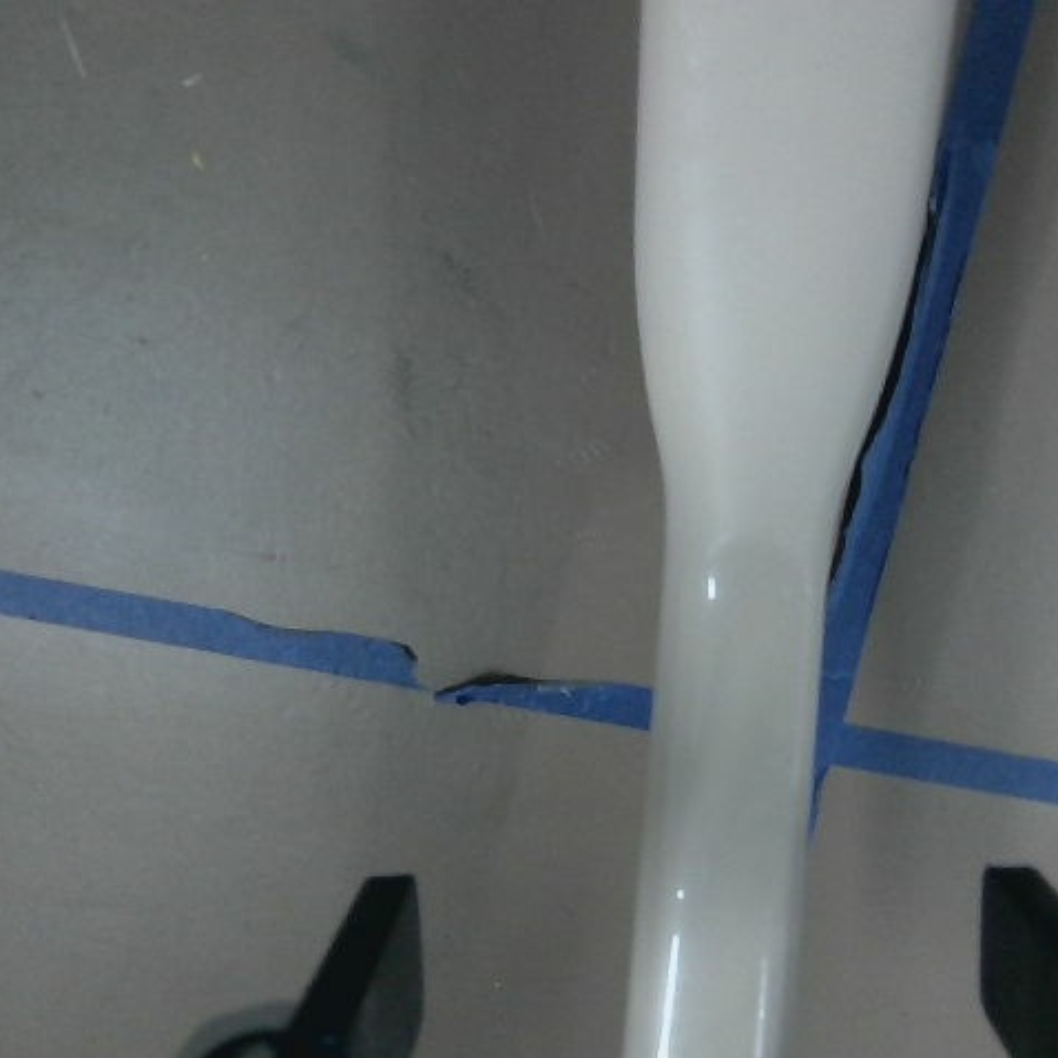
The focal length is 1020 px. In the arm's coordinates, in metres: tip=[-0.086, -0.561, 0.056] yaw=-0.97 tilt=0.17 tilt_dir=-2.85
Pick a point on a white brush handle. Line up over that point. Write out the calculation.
White brush handle: at (786, 111)
Going straight down, the gripper lands at: (695, 909)
Error right in the image ≈ 0.010 m
Error up in the image ≈ 0.116 m
Image right, in the arm's axes = (cos(yaw), sin(yaw)) = (cos(-0.97), sin(-0.97)) = (0.565, -0.825)
Image up, in the arm's axes = (-sin(yaw), cos(yaw)) = (0.825, 0.565)
Move = error right · image right + error up · image up = 0.010 · (0.565, -0.825) + 0.116 · (0.825, 0.565) = (0.101, 0.057) m
Goal = tip + move = (-0.086, -0.561) + (0.101, 0.057) = (0.015, -0.504) m
Length of the move = √(0.101² + 0.057²) = 0.116 m
Lined up already (within 0.02 m)? 0.116 ≥ 0.02, so no
